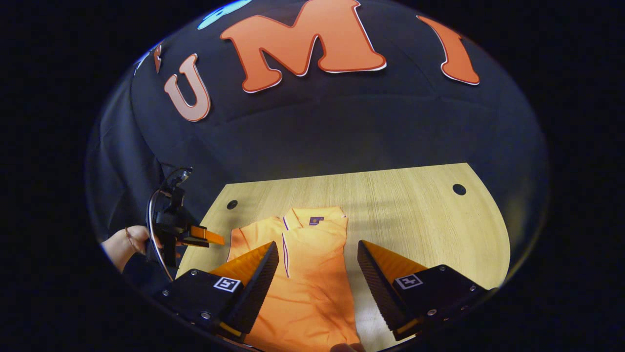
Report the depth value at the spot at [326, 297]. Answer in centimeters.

24.1 cm.

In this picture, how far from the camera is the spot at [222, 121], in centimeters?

42.9 cm.

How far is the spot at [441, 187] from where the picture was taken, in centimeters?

38.4 cm.

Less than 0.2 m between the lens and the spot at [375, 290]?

Yes.

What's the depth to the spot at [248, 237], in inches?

16.6 in.

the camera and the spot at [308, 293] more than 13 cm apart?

Yes.

